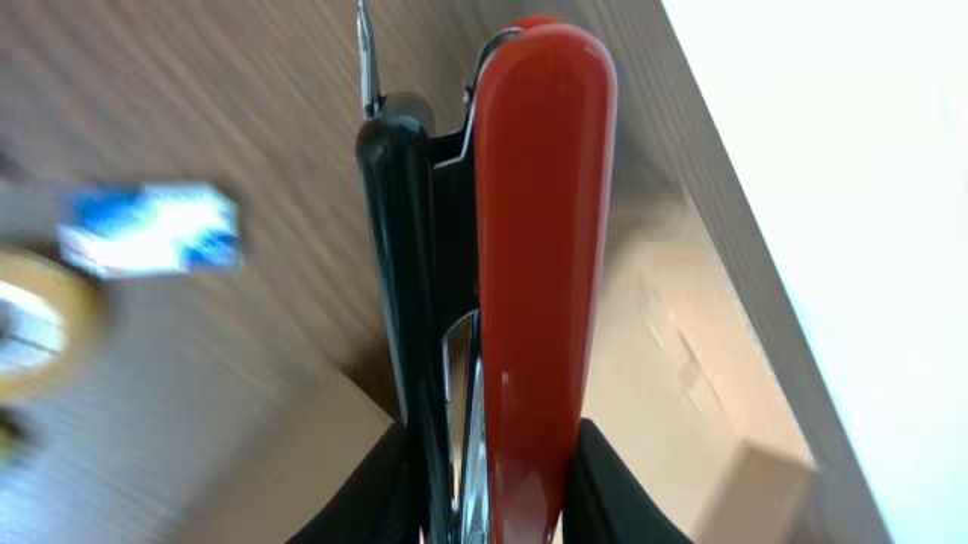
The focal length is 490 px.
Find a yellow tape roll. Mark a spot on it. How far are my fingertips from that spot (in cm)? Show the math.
Where the fingertips would meet: pixel (482, 446), depth ≈ 9.5 cm
Yellow tape roll: pixel (52, 307), depth ≈ 18.4 cm
Ahead = object depth − fingertip depth = 18.4 − 9.5 = 8.9 cm
Right of the fingertips ≈ -16.4 cm
Down from the fingertips ≈ -2.1 cm
Total distance = √(ahead² + right² + down²) = √(8.9² + (-16.4)² + (-2.1)²) = 18.8 cm
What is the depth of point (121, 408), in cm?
21.4
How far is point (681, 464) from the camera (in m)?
0.271
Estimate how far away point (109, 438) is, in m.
0.213
